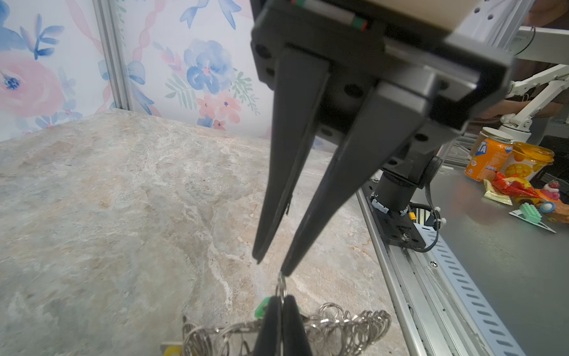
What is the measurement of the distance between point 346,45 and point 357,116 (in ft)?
0.079

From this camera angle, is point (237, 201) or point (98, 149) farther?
point (98, 149)

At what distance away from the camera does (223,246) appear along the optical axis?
0.293m

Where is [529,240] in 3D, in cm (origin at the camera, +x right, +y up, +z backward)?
(48.9, -11.6, -43.6)

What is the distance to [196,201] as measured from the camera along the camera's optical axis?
0.361 m

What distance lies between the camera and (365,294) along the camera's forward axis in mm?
272

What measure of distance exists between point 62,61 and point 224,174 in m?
0.494

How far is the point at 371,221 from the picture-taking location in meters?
0.399

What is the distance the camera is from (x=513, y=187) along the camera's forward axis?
54.3cm

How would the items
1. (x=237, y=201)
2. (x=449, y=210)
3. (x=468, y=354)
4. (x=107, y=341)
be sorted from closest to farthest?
(x=107, y=341) → (x=468, y=354) → (x=237, y=201) → (x=449, y=210)

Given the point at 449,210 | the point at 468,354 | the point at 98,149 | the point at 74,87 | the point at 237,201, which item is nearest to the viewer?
the point at 468,354

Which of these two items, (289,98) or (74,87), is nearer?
(289,98)

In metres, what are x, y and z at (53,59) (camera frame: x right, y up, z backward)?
(-0.541, 0.258, -0.499)

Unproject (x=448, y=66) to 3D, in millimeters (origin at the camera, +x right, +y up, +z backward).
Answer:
(60, 38, -81)

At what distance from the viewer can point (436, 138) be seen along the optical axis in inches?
4.01

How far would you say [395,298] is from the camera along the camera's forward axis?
281 mm

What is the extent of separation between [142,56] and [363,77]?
78.6cm

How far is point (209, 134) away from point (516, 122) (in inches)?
52.71

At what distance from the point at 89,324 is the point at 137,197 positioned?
189 millimetres

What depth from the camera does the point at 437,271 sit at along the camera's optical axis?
12.87 inches

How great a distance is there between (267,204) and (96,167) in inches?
17.83

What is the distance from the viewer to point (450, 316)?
269mm

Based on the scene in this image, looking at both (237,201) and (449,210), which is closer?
(237,201)
